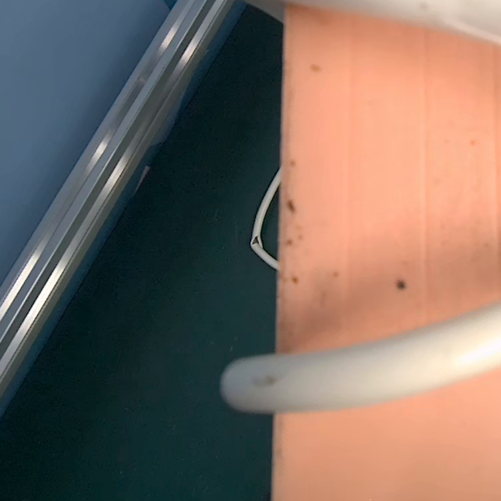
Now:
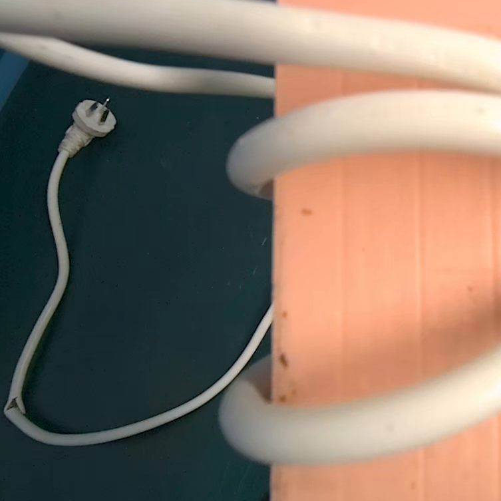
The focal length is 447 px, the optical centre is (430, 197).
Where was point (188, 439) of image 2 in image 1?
hidden
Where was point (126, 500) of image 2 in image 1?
hidden
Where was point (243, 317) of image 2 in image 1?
hidden
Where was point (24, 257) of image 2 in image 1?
[266, 122]
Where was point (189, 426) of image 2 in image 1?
hidden
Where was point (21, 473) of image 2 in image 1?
[250, 287]
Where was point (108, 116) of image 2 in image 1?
hidden
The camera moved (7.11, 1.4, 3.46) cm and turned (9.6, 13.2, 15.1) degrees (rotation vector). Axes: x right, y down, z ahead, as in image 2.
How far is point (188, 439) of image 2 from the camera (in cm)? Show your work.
Same point in image 1: hidden, so can't triangulate
Depth by eye ≈ 33.1 cm
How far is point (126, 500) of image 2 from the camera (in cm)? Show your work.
Same point in image 1: hidden, so can't triangulate
Depth by eye ≈ 31.7 cm
